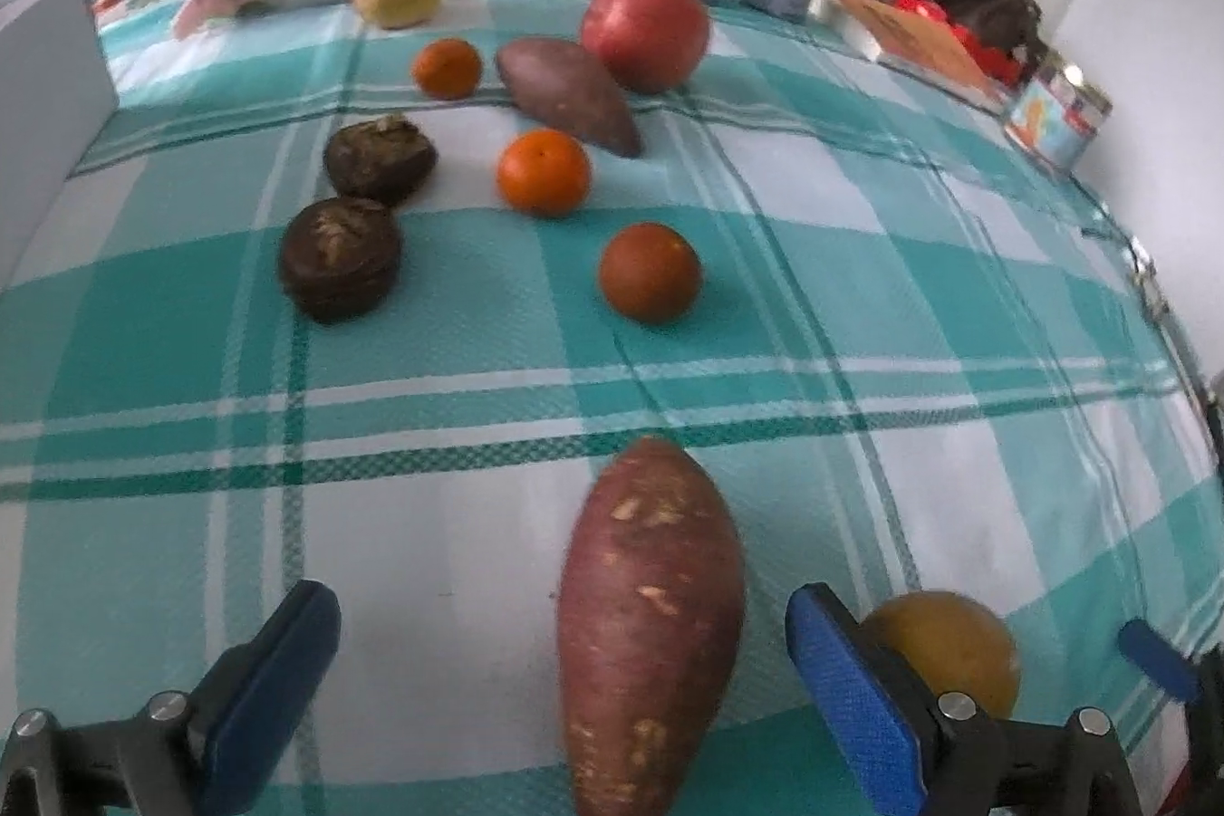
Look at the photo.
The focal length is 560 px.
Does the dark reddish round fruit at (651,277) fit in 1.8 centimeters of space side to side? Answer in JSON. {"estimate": false}
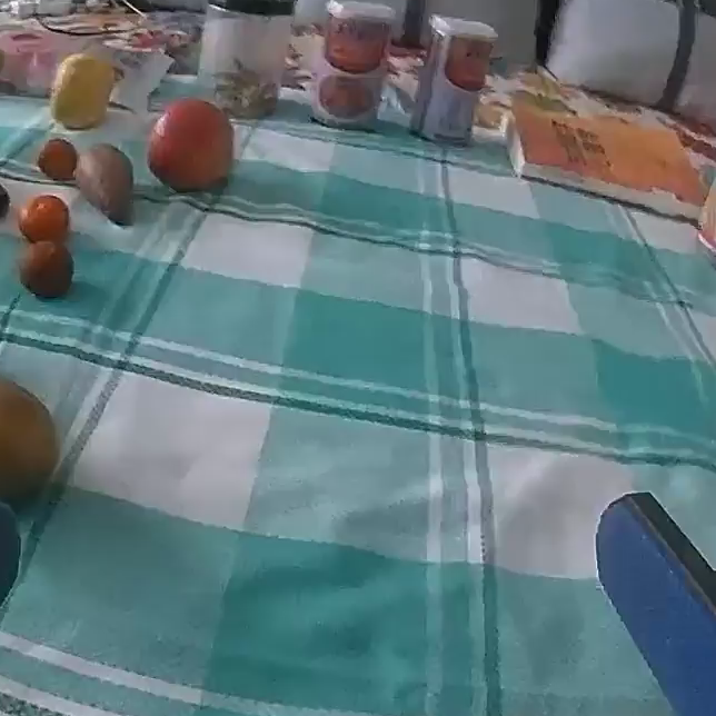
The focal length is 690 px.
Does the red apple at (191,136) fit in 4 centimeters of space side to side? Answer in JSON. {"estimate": false}
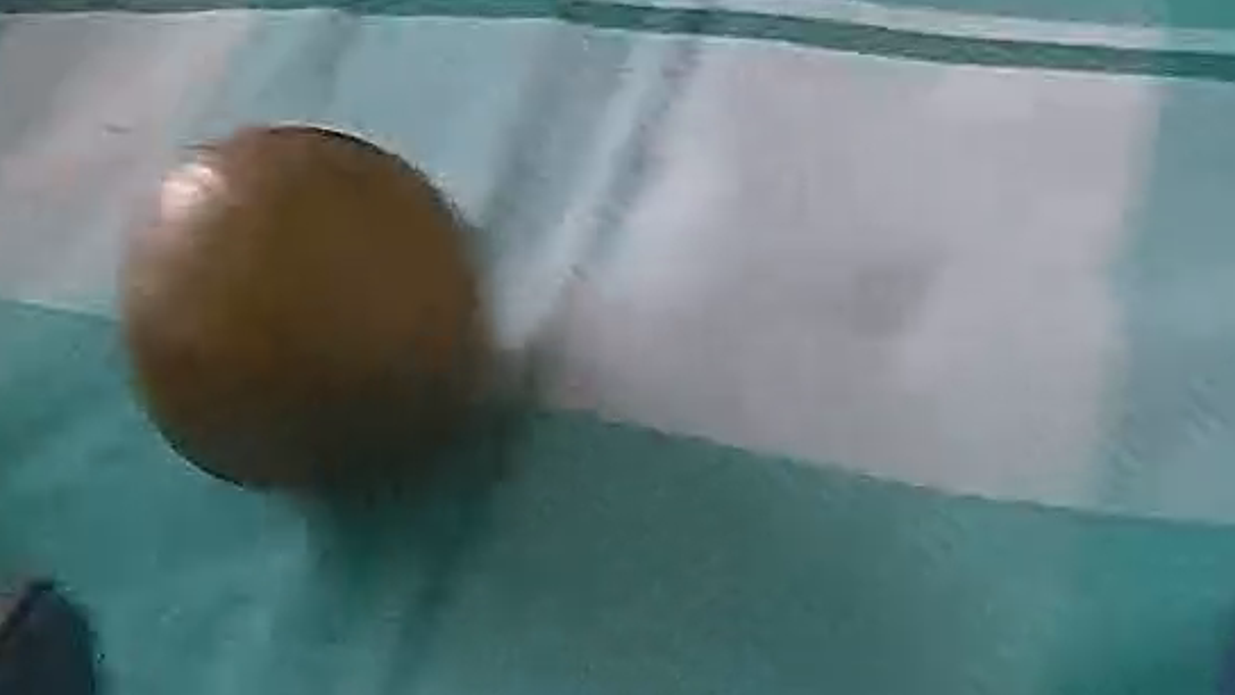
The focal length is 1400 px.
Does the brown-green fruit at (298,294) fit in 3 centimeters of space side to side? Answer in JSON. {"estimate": false}
